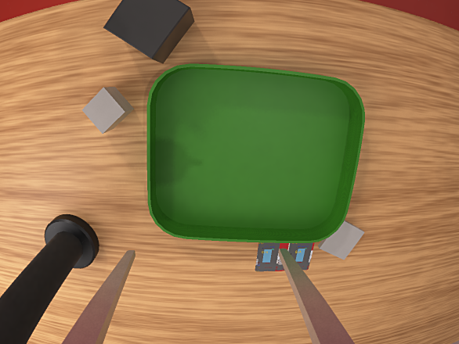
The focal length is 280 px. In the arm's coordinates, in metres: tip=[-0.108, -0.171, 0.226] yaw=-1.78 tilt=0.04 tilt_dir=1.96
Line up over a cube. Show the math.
Cube: at (107, 109)
Spot straight below the gripper: (210, 160)
Gap right in the image ≈ -0.115 m
Gap up in the image ≈ 0.072 m
Image right, in the arm's axes = (cos(yaw), sin(yaw)) = (cos(-1.78), sin(-1.78)) = (-0.208, -0.978)
Image up, in the arm's axes = (-sin(yaw), cos(yaw)) = (0.978, -0.208)
Move = gap right · image right + gap up · image up = -0.115 · (-0.208, -0.978) + 0.072 · (0.978, -0.208) = (0.094, 0.097) m
Target = tip + move = (-0.108, -0.171) + (0.094, 0.097) = (-0.014, -0.074) m
Length of the move = √(0.094² + 0.097²) = 0.135 m
Already lined up (within 0.02 m)? 0.135 ≥ 0.02, so no
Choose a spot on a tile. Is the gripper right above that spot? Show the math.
Tile: at (342, 240)
Spot straight below the gripper: (210, 160)
Gap right in the image ≈ 0.197 m
Gap up in the image ≈ -0.120 m
Image right, in the arm's axes = (cos(yaw), sin(yaw)) = (cos(-1.78), sin(-1.78)) = (-0.208, -0.978)
Image up, in the arm's axes = (-sin(yaw), cos(yaw)) = (0.978, -0.208)
Move = gap right · image right + gap up · image up = 0.197 · (-0.208, -0.978) + (-0.120) · (0.978, -0.208) = (-0.158, -0.168) m
Target = tip + move = (-0.108, -0.171) + (-0.158, -0.168) = (-0.266, -0.339) m
Length of the move = √((-0.158)² + (-0.168)²) = 0.231 m
Lined up (within 0.02 m)? 0.231 ≥ 0.02, so no
